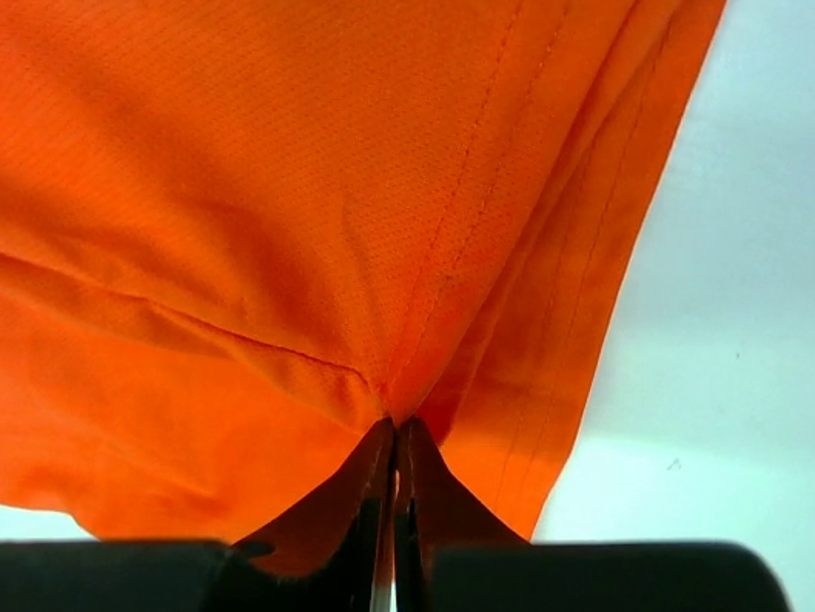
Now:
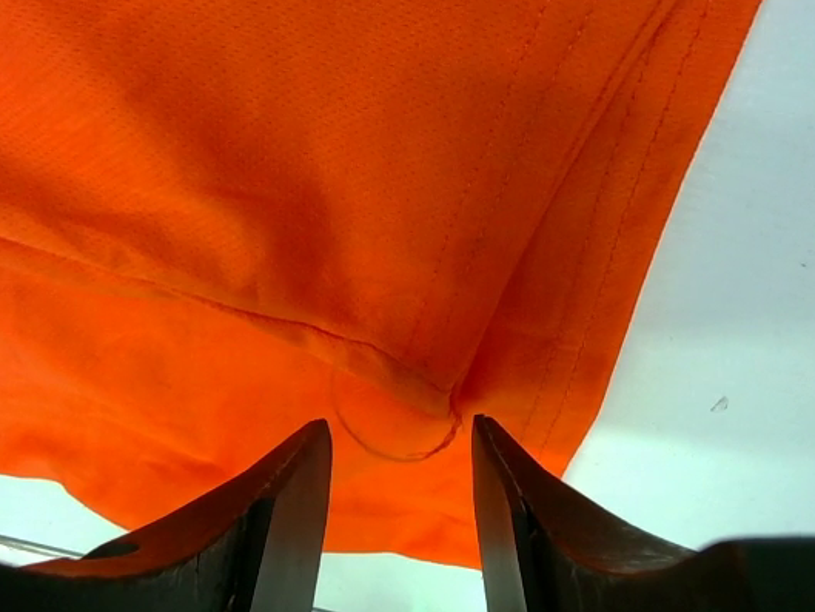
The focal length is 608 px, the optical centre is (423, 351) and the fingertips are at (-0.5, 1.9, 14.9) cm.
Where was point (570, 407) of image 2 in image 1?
[544, 449]
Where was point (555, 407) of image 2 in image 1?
[531, 449]
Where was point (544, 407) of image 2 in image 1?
[521, 448]
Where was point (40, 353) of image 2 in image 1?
[52, 395]
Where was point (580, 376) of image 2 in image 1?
[552, 421]
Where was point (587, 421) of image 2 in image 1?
[560, 462]
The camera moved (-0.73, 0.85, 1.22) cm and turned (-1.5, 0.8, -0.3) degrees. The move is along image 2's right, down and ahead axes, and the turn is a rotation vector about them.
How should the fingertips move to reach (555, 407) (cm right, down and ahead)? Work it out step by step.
In image 1: (531, 449)
Lens distortion: small
With the camera's turn undone = (531, 449) rotated by (1.5, -0.8, 0.3) degrees = (521, 433)
Parallax in x = 521 - 555 = -34 px
Pixels from centre = 521 - 423 = 98 px
Depth = (focal length * move right - pixels from centre * move ahead) / parallax = (608 * (-0.73) - 98 * 1.22) / (-34) = (-443.84 - 119.56) / (-34) = -563.4 / (-34) = 16.6 cm
Right of the camera = (x - centre x) * depth / focal length = (555 - 423) * 16.6 / 608 = 3.6 cm
Down from the camera = (y - centre y) * depth / focal length = (407 - 351) * 16.6 / 608 = 1.5 cm
From the fingertips = (right, down, depth) - fingertips = (3.6, 1.5, 16.6) - (-0.5, 1.9, 14.9) = (4.1, -0.4, 1.7) cm
Is that point where the fingertips would close? maybe
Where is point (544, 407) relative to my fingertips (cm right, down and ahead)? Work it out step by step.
In image 1: (521, 448)
Lens distortion: small
With the camera's turn undone = (521, 448) rotated by (1.5, -0.8, 0.3) degrees = (511, 432)
Parallax in x = 511 - 544 = -33 px
Pixels from centre = 511 - 423 = 88 px
Depth = (focal length * move right - pixels from centre * move ahead) / parallax = (608 * (-0.73) - 88 * 1.22) / (-33) = (-443.84 - 107.36) / (-33) = -551.2 / (-33) = 16.7 cm
Right of the camera = (x - centre x) * depth / focal length = (544 - 423) * 16.7 / 608 = 3.3 cm
Down from the camera = (y - centre y) * depth / focal length = (407 - 351) * 16.7 / 608 = 1.5 cm
From the fingertips = (right, down, depth) - fingertips = (3.3, 1.5, 16.7) - (-0.5, 1.9, 14.9) = (3.8, -0.4, 1.8) cm
Is that point where the fingertips would close? maybe
